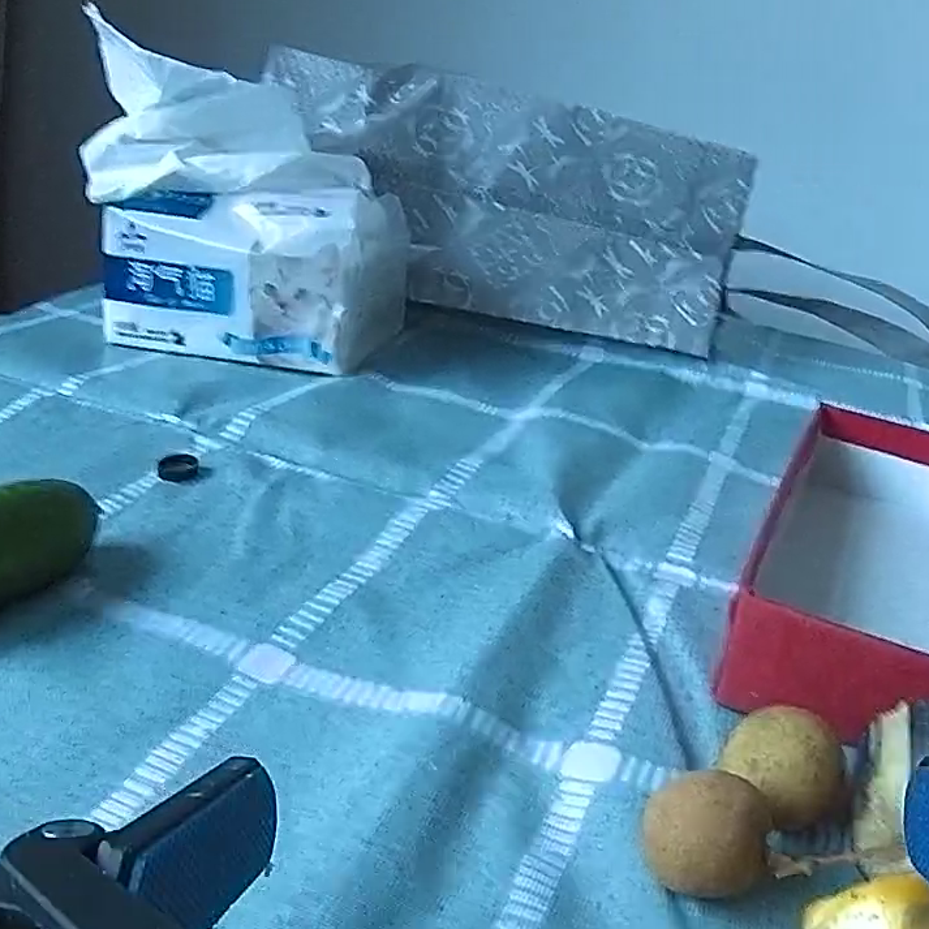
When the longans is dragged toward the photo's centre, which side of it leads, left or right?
left

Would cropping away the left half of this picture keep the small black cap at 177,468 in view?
no

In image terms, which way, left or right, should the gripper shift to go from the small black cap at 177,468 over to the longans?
right

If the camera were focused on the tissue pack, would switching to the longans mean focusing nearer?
yes

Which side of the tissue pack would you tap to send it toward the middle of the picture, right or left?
left

